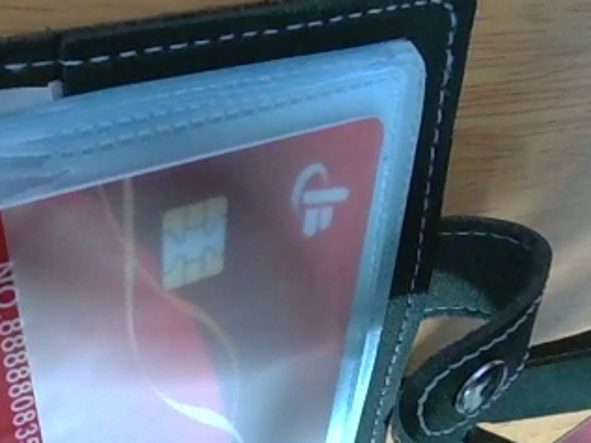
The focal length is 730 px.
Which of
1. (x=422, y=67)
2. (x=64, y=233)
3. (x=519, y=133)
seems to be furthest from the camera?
(x=519, y=133)

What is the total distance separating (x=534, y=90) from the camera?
0.406 ft

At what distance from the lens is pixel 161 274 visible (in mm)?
85

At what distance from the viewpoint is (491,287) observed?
0.129m

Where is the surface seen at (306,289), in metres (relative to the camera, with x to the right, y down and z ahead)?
(0.001, 0.009, 0.102)

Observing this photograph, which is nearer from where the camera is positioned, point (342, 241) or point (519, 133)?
point (342, 241)

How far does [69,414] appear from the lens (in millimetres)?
87

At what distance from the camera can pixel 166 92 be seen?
8.0 centimetres

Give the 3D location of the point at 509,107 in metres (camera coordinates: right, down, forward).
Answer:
(0.034, -0.018, 0.123)

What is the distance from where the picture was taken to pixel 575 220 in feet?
0.493

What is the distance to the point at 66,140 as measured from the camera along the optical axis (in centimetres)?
7.3

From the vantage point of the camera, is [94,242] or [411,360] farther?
[411,360]

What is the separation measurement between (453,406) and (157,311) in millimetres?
51

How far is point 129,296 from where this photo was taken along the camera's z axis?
0.275 ft

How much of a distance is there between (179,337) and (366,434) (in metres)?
0.057

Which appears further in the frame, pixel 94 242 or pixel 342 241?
pixel 342 241

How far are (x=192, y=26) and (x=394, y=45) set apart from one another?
2.8 centimetres

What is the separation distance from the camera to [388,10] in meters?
0.096

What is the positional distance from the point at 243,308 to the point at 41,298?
0.028 meters

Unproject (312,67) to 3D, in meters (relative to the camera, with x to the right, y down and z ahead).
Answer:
(0.002, -0.019, 0.089)

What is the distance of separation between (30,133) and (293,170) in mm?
32

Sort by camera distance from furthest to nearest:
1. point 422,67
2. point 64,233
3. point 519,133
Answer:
point 519,133, point 422,67, point 64,233
